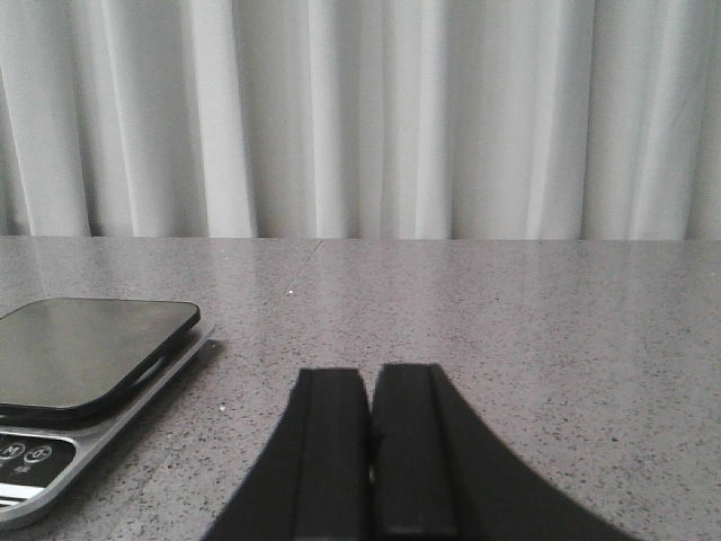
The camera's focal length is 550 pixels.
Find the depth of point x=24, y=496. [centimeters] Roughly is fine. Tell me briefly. Point x=24, y=496 sits 25 cm from the camera.
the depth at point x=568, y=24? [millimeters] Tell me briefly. Seen from the camera, point x=568, y=24 lies at a depth of 633 mm.
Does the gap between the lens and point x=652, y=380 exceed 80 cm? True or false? False
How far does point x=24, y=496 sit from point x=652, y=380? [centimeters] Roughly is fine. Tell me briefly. A straight line from point x=652, y=380 to point x=24, y=496 would be 36 cm long.
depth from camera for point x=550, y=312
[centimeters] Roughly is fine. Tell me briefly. The camera sees point x=550, y=312 at a depth of 48 cm.
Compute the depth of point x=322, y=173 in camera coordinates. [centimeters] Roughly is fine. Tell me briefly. From the lens, point x=322, y=173 is about 72 cm away.
